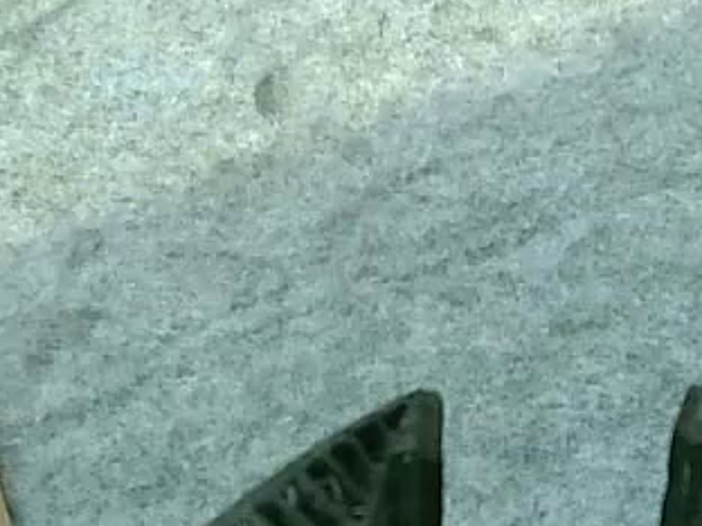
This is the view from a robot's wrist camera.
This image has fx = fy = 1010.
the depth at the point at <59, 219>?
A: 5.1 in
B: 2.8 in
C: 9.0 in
C
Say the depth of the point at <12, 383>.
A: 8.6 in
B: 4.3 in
A
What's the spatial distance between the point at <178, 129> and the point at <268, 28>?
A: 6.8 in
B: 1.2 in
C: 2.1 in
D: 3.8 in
B
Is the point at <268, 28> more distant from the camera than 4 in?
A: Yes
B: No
A
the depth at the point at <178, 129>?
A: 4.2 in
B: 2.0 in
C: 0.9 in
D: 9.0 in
D
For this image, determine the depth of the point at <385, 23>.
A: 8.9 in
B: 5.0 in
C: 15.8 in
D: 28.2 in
A
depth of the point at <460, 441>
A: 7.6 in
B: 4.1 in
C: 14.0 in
A
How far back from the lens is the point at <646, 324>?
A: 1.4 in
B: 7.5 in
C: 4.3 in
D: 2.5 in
B
